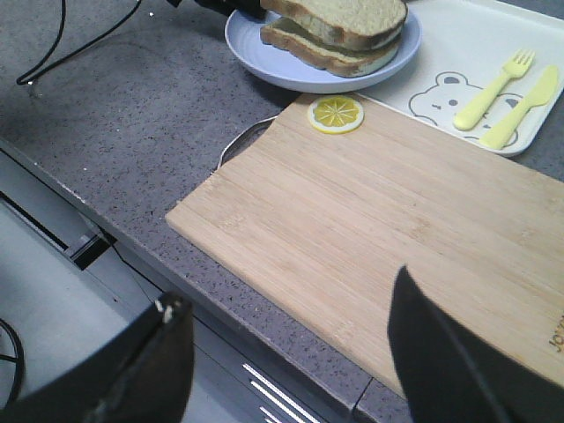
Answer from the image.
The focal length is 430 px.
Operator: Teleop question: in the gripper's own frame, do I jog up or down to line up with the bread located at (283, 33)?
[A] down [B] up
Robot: [B] up
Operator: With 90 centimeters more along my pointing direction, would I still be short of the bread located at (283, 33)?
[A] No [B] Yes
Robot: [A] No
